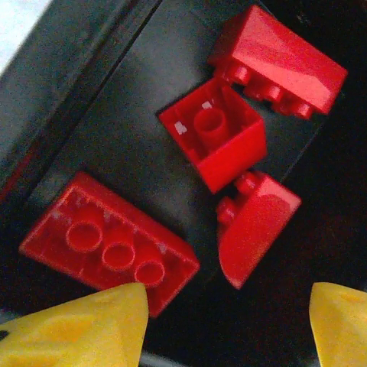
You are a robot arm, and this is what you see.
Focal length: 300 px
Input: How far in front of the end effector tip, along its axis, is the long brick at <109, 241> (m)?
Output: 0.031 meters
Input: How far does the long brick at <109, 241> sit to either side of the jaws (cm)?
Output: 4.8 centimeters to the left
